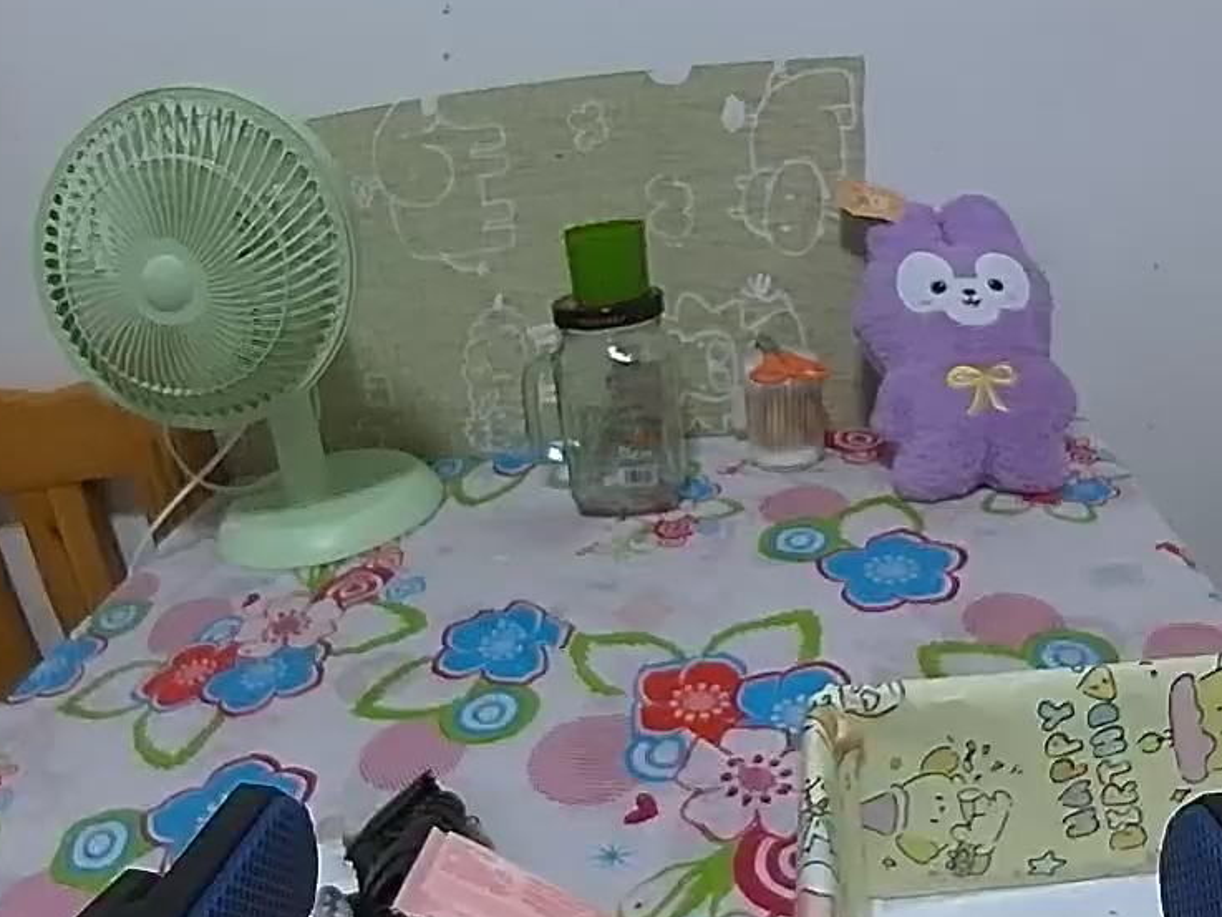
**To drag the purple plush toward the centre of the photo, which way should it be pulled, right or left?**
left

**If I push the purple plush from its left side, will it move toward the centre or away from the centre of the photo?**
away from the centre

